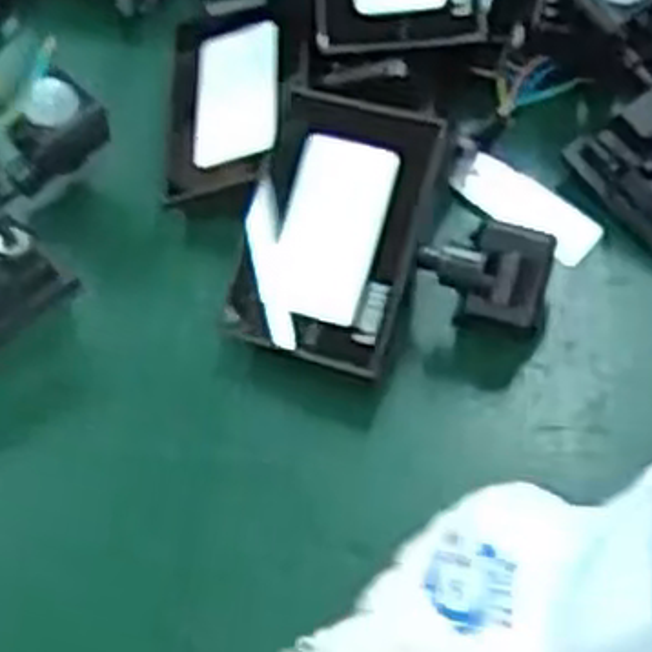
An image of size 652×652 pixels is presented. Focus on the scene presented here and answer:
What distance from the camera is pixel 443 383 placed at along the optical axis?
0.564m

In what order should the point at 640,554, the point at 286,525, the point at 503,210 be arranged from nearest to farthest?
the point at 640,554
the point at 286,525
the point at 503,210

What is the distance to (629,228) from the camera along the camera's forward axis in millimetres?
598

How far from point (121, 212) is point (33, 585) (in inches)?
7.56

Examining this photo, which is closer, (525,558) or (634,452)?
(525,558)

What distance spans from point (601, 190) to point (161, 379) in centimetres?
22.0

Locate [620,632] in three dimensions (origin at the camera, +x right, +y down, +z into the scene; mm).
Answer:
(88, 92, 389)

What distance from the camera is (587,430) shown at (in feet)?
1.779

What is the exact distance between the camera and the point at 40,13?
71.1 centimetres

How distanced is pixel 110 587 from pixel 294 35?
0.285 metres

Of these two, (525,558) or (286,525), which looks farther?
(286,525)

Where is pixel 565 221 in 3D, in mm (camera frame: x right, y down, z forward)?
(112, -49, 607)

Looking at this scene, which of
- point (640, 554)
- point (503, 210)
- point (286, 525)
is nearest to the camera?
point (640, 554)

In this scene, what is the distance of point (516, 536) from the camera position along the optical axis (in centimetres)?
42.8

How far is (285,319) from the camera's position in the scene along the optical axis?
0.551 m

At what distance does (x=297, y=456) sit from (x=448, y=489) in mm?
64

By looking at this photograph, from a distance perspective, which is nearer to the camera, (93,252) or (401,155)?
(401,155)

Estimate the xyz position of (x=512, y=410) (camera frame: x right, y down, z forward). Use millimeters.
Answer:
(79, 36, 552)

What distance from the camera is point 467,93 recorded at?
63.7cm

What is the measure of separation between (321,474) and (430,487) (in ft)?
0.149

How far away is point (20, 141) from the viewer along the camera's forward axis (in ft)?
1.920

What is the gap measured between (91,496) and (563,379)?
0.672 ft

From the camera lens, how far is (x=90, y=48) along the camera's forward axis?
69.8 cm
